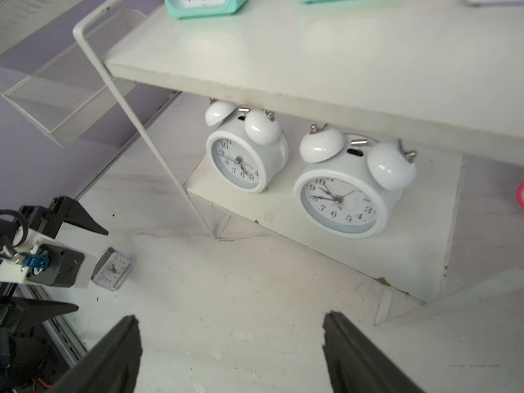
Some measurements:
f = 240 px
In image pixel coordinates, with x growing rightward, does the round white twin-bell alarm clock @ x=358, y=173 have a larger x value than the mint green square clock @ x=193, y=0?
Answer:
yes
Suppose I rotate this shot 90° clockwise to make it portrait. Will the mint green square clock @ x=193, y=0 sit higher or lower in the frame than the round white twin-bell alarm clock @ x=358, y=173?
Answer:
higher
